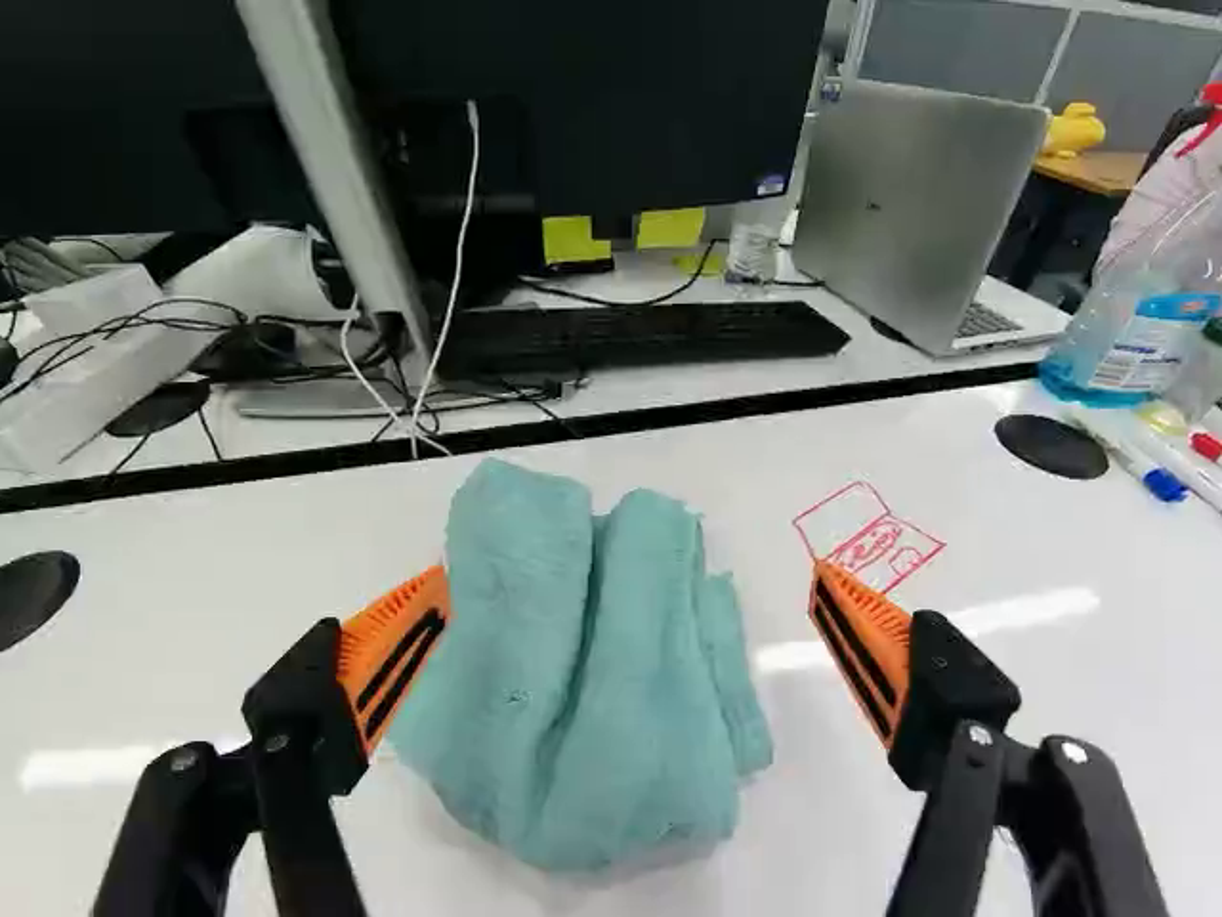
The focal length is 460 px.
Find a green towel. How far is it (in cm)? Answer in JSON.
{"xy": [579, 721], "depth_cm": 22.1}
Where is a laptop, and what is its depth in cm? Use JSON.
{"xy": [919, 170], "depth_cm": 46.3}
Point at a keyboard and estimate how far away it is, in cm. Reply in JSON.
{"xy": [499, 342], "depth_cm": 46.9}
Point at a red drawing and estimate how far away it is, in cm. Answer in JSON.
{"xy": [850, 530], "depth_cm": 34.3}
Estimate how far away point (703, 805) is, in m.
0.203
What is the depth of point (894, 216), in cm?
50.6
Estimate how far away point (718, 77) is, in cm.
38.5
